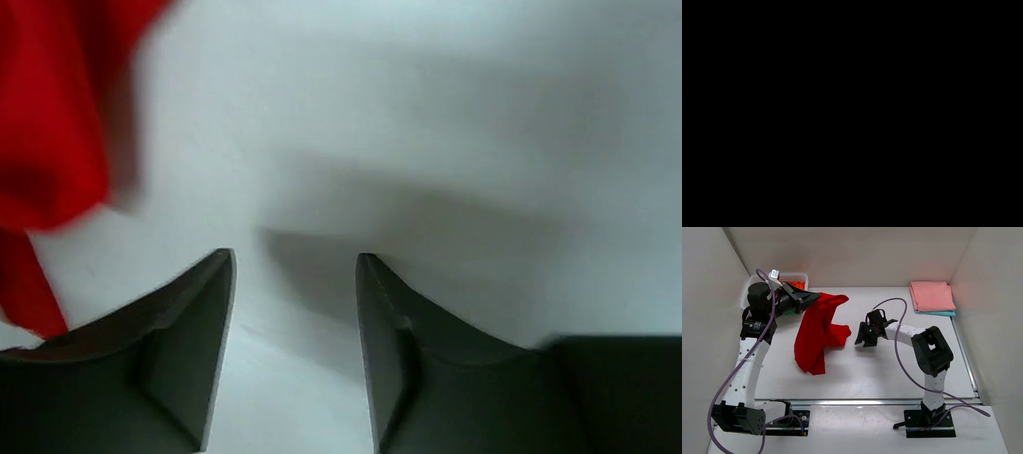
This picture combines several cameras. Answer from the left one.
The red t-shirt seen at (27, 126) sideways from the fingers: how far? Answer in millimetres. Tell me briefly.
About 111 mm left.
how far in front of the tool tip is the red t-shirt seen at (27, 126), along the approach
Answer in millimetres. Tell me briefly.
Around 59 mm to go.
